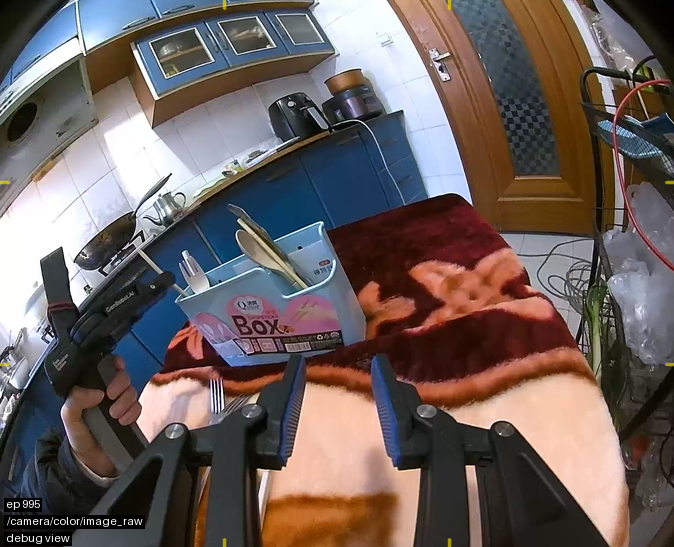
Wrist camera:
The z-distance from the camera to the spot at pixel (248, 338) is 10.4 inches.
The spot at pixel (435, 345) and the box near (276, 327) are 5.9 inches apart.
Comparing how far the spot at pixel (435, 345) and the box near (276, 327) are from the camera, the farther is the box near (276, 327).
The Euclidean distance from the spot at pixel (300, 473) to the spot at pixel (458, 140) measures 56.1 inches.
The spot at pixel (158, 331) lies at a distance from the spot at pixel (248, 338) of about 25.3 inches.
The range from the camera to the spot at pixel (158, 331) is 27.0 inches.
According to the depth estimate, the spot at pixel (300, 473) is 6.0 inches from the camera.
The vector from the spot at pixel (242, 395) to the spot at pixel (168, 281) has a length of 5.8 inches.
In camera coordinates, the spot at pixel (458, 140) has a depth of 44.0 inches.
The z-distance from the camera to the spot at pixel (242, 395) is 9.8 inches.
